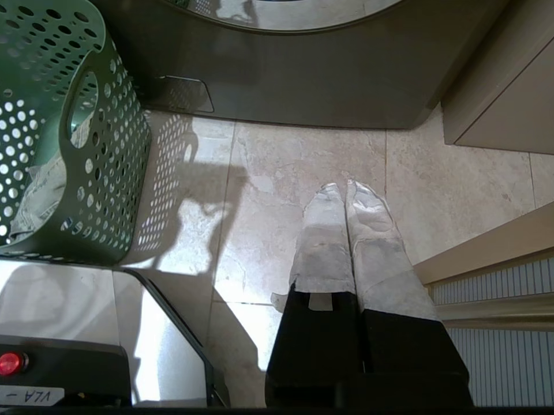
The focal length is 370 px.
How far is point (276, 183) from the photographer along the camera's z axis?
78.2cm

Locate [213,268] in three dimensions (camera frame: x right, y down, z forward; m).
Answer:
(-0.124, 0.119, 0.737)

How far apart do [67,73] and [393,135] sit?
0.655 m

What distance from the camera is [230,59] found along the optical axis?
623mm

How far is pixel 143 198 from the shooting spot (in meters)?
0.779

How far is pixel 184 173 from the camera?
793mm

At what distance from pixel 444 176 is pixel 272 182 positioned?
376mm

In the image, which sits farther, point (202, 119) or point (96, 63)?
point (202, 119)

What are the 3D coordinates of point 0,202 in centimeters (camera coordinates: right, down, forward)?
(-49.4, -0.9, 70.3)

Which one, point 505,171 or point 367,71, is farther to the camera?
point 505,171

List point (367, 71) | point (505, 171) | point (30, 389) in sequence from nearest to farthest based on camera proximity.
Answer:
point (30, 389) → point (367, 71) → point (505, 171)

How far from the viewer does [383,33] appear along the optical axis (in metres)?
0.529

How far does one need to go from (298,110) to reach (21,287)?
53.6 centimetres

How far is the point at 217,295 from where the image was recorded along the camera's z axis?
72.3 centimetres

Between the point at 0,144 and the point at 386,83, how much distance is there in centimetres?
69.7

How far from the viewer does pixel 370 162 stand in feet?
2.595

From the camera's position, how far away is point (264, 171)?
2.591 ft

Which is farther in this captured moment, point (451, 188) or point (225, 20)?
point (451, 188)

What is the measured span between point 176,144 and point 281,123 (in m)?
0.228

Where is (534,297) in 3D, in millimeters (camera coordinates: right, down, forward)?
(246, 87, 330)

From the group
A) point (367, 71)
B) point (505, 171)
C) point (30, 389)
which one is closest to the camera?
point (30, 389)

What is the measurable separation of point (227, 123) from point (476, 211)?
1.884 feet

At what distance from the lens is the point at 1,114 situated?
0.700m
